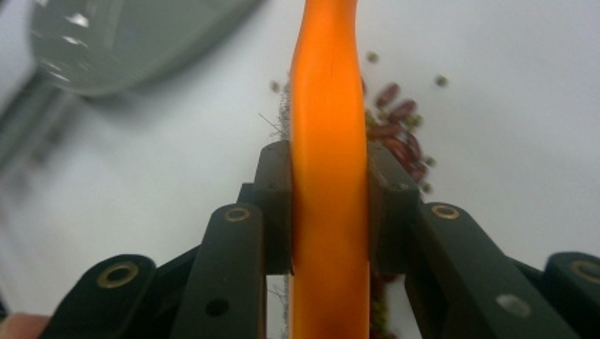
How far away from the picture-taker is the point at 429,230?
67 mm

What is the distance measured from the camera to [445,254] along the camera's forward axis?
5.9cm

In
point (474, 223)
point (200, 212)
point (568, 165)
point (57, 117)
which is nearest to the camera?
point (474, 223)

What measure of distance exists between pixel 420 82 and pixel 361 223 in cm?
10.8

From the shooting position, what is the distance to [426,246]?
0.219ft

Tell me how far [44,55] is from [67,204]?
10.9cm

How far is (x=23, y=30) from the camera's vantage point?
10.90 inches

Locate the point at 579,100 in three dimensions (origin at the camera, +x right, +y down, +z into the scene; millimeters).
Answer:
(126, -31, 137)

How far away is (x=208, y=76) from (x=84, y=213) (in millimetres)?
132

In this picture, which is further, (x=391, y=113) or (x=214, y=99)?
(x=214, y=99)

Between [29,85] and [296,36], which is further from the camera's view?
[29,85]

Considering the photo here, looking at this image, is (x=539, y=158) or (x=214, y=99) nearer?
(x=539, y=158)

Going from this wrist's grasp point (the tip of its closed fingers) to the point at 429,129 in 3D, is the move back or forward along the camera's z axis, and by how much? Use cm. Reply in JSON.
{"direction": "forward", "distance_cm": 4.2}

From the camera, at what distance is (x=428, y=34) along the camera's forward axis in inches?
6.44

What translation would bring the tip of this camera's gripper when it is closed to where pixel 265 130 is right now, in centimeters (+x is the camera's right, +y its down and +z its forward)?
(-2.9, -3.0, 7.1)

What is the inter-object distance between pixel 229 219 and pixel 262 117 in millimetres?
122

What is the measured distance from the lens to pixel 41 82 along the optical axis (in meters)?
0.23

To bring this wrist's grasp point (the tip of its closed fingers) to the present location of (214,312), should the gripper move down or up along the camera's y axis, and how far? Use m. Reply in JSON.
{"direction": "down", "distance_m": 0.017}

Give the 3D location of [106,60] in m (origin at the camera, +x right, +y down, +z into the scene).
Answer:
(-0.148, -0.084, 0.235)

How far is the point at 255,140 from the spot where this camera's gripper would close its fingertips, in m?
0.08

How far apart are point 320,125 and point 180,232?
14.7 cm

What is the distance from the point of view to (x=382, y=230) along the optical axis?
7.7 cm

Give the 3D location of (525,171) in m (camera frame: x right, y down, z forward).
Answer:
(0.103, 0.001, 0.139)

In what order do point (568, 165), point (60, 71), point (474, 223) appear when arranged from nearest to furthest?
point (474, 223), point (568, 165), point (60, 71)

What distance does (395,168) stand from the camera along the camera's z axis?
8.4 centimetres

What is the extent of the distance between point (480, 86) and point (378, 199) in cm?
11.2

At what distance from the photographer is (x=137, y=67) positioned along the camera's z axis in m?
0.22
